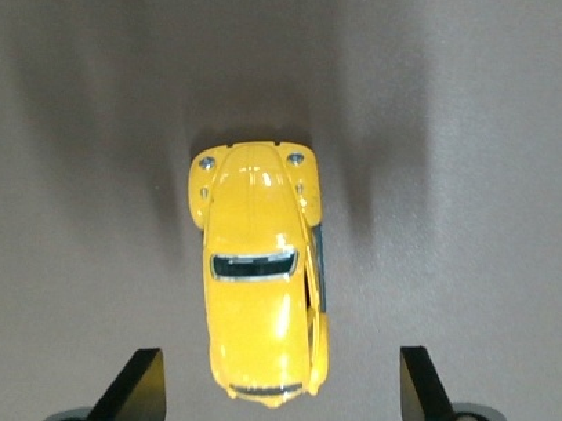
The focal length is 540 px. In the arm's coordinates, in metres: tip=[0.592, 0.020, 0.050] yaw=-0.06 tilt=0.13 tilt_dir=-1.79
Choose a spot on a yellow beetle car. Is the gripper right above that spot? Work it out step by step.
Yellow beetle car: at (254, 192)
Where the gripper would land: (283, 359)
Gap right in the image ≈ -0.008 m
Gap up in the image ≈ 0.053 m
Image right, in the arm's axes = (cos(yaw), sin(yaw)) = (cos(-0.06), sin(-0.06)) = (0.998, -0.060)
Image up, in the arm's axes = (-sin(yaw), cos(yaw)) = (0.060, 0.998)
Move = gap right · image right + gap up · image up = -0.008 · (0.998, -0.060) + 0.053 · (0.060, 0.998) = (-0.005, 0.053) m
Target = tip + move = (0.592, 0.020) + (-0.005, 0.053) = (0.587, 0.073) m
Distance to move = √((-0.005)² + 0.053²) = 0.053 m
Lined up (within 0.02 m)? 0.053 ≥ 0.02, so no
